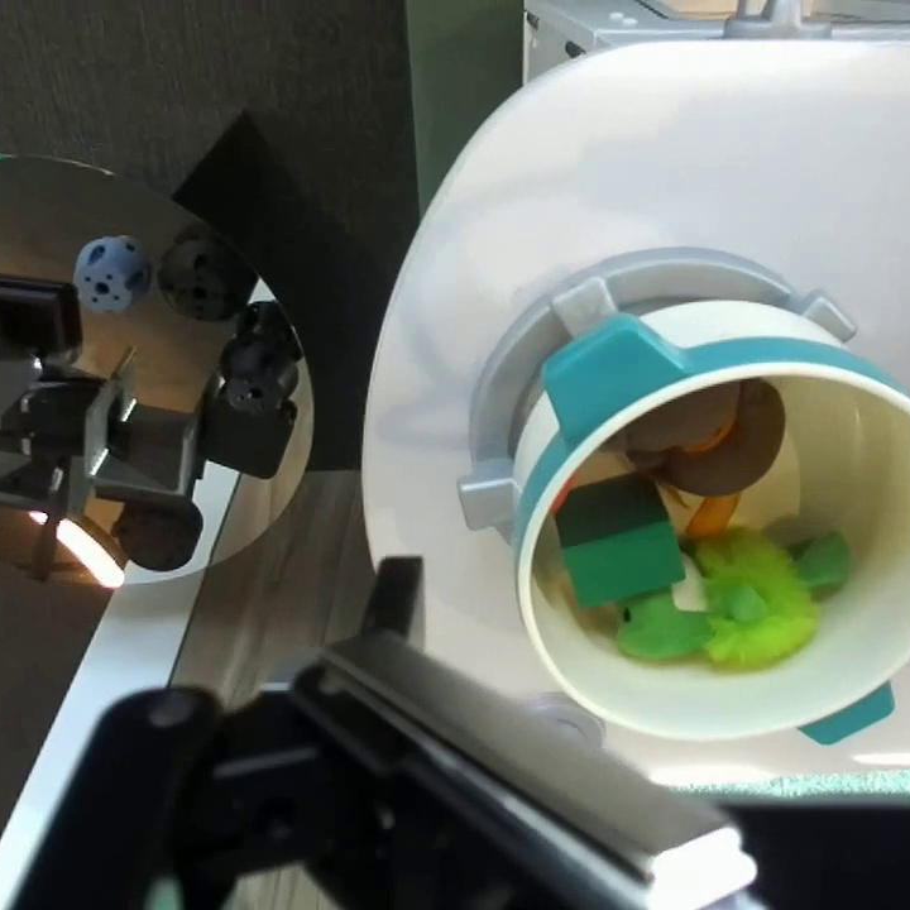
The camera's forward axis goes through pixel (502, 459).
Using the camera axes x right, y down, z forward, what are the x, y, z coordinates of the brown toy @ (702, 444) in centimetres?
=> 5.7, -0.5, 26.5
